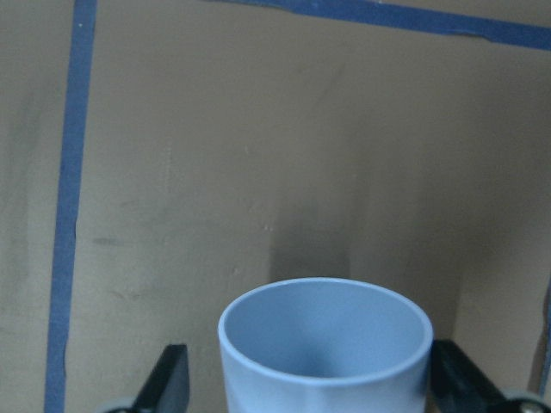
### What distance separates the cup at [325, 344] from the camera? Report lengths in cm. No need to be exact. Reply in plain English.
About 18 cm from the camera.

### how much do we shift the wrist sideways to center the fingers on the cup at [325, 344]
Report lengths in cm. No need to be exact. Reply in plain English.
Should be 1 cm right.

